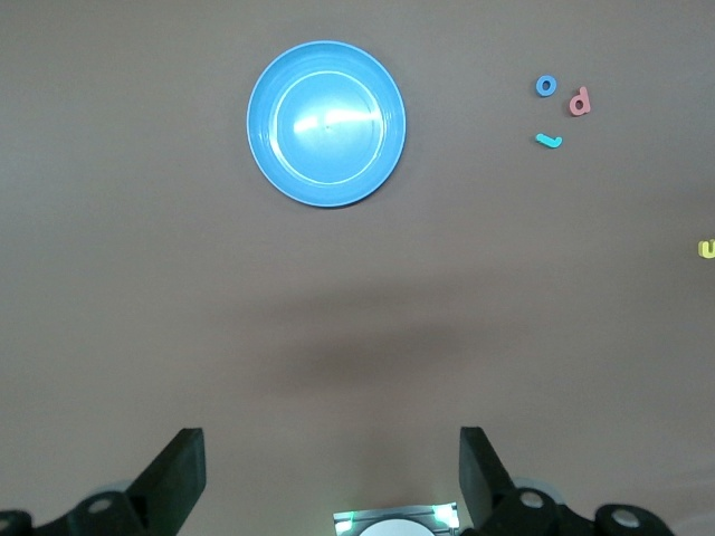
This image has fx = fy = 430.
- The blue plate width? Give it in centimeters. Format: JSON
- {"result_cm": 19.7}
